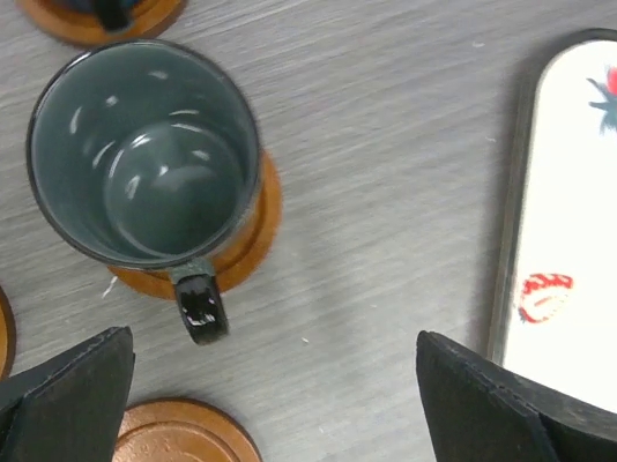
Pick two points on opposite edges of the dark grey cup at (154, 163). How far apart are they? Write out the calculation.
Real span ≈ 9.1 cm
Endpoints: (51, 83), (238, 228)
Span in the image = √((238 − 51)² + (228 − 83)²) = 237 px
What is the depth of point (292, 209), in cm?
29.0
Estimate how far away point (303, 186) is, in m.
0.291
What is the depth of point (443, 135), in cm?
29.7
